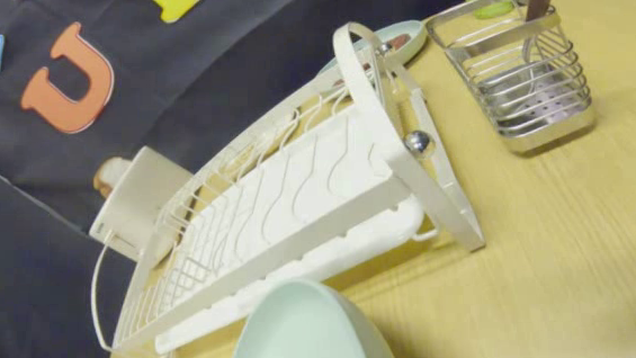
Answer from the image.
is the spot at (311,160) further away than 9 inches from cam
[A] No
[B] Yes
B
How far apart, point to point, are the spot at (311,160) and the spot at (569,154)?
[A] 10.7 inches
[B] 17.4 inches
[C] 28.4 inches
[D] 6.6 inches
A
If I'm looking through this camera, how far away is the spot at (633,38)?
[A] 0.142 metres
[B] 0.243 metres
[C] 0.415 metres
B
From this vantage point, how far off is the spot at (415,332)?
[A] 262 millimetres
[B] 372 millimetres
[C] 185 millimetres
C
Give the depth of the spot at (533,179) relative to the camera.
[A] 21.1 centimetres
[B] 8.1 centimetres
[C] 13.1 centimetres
A
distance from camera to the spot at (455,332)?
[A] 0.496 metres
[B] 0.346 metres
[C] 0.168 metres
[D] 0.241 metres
C
